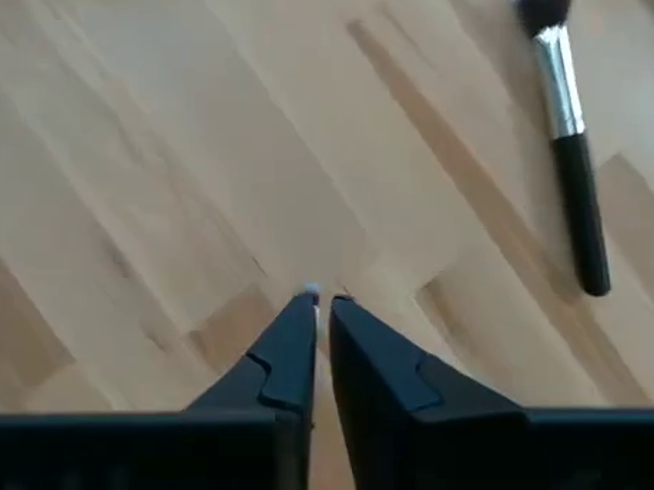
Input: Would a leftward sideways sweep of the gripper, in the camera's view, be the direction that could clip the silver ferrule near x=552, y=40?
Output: no
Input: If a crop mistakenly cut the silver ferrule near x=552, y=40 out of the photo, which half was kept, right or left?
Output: left
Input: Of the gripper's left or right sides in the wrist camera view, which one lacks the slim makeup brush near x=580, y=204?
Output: left
